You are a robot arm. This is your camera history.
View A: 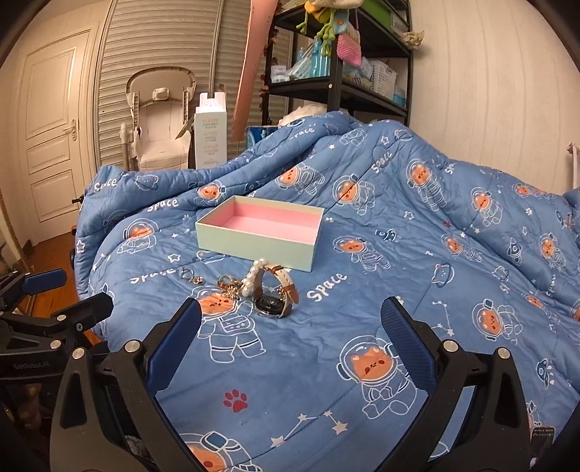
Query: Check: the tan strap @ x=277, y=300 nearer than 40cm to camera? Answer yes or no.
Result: Yes.
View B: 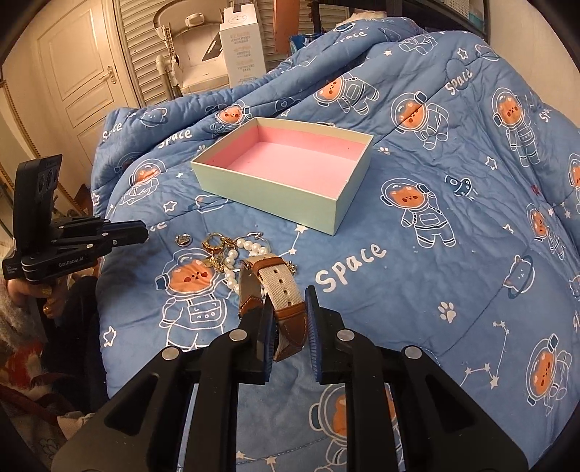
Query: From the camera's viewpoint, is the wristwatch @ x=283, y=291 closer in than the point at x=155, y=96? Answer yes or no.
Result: Yes.
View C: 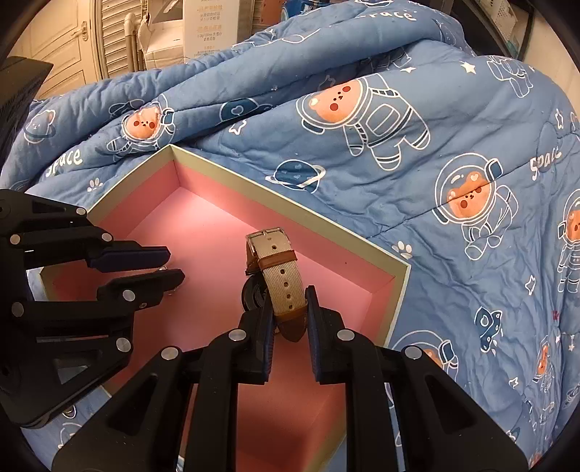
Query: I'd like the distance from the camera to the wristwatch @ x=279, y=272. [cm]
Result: About 9.9cm.
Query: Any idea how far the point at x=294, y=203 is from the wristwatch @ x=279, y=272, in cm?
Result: About 4.9cm.
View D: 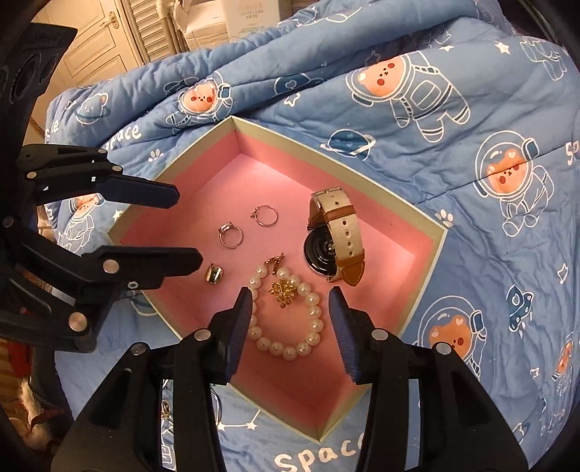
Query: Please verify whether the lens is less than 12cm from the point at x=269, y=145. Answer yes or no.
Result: No.
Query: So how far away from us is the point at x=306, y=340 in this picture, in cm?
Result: About 13.9cm.
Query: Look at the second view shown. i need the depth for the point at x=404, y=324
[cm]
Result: About 15.8cm.
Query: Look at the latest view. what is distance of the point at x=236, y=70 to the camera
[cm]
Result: About 18.8cm.
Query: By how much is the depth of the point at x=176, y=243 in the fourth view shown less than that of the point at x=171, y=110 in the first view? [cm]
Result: 99.8cm.
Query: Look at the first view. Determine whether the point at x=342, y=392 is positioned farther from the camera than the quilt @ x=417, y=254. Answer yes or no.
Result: No.
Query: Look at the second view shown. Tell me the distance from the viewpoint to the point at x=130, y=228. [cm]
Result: About 18.7cm.
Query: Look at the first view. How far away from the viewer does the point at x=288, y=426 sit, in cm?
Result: About 13.2cm.
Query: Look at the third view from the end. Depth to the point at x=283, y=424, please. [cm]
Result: About 11.7cm.
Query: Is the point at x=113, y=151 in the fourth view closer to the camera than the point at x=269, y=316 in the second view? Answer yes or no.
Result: No.
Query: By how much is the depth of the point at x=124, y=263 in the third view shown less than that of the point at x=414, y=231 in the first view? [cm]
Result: 34.7cm.
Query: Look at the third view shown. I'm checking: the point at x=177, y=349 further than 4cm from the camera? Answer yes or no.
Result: Yes.
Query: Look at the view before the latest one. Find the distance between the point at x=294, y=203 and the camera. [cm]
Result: About 13.2cm.
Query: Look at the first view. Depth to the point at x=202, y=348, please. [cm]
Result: About 19.1cm.
